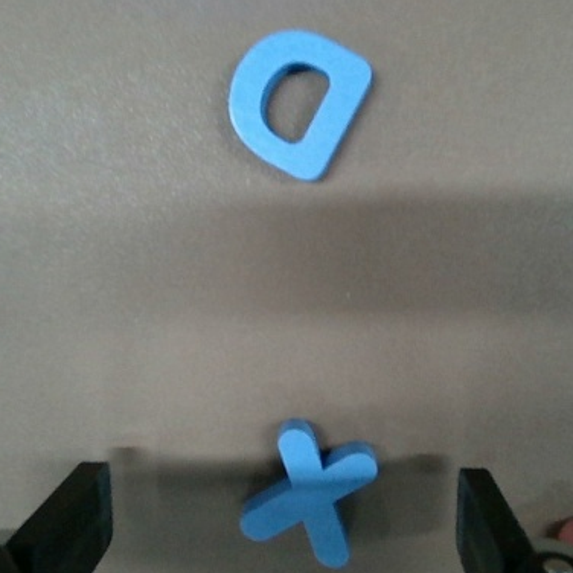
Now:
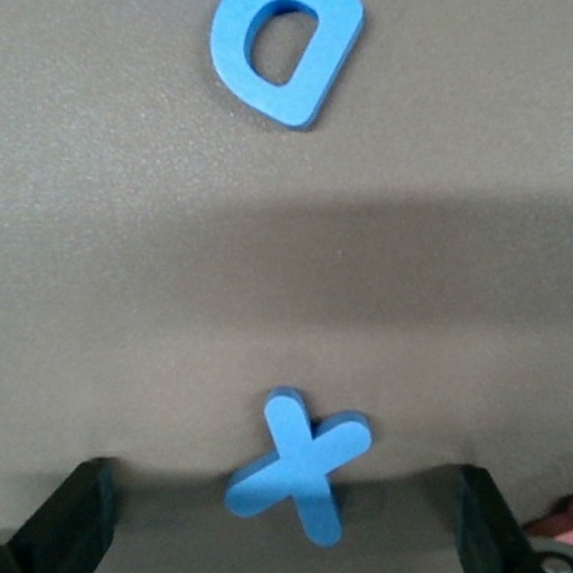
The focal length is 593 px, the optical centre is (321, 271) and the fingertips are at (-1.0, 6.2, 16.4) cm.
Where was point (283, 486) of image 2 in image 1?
[294, 512]
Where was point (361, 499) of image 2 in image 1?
[367, 517]
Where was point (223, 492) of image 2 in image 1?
[237, 516]
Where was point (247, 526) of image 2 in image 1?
[260, 547]
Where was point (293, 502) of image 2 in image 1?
[304, 527]
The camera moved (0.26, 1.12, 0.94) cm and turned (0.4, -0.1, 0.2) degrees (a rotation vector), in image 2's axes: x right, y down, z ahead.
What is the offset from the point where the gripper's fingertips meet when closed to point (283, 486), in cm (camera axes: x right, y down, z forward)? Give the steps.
In image 1: (294, 512)
Lens distortion: small
Without the rotation = (294, 512) rotated by (-0.4, 0.1, -0.2) degrees = (296, 517)
Shift in y = 517 - 486 = 31 px
Pixels from centre = 517 - 271 = 246 px
Depth = (focal length × move down - pixels from centre × move ahead) / shift = (593 × 1.12 - 246 × 0.94) / 31 = (664.16 - 231.24) / 31 = 432.92 / 31 = 14.0 cm
Right of the camera = (x - centre x) × depth / focal length = (283 - 321) × 14.0 / 593 = -0.9 cm
Down from the camera = (y - centre y) × depth / focal length = (486 - 271) × 14.0 / 593 = 5.1 cm
Offset = (right, down, depth) - fingertips = (-0.9, 5.1, 14.0) - (-1.0, 6.2, 16.4) = (0.1, -1.1, -2.4) cm
Would closing now pinch that exact spot? maybe
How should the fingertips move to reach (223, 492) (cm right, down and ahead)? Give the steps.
In image 1: (237, 516)
Lens distortion: small
Without the rotation = (237, 516) rotated by (-0.4, 0.1, -0.2) degrees = (239, 521)
Shift in y = 521 - 492 = 29 px
Pixels from centre = 521 - 271 = 250 px
Depth = (focal length × move down - pixels from centre × move ahead) / shift = (593 × 1.12 - 250 × 0.94) / 29 = (664.16 - 235) / 29 = 429.16 / 29 = 14.8 cm
Right of the camera = (x - centre x) × depth / focal length = (223 - 321) × 14.8 / 593 = -2.4 cm
Down from the camera = (y - centre y) × depth / focal length = (492 - 271) × 14.8 / 593 = 5.5 cm
Offset = (right, down, depth) - fingertips = (-2.4, 5.5, 14.8) - (-1.0, 6.2, 16.4) = (-1.4, -0.7, -1.6) cm
Would closing now pinch that exact spot? yes
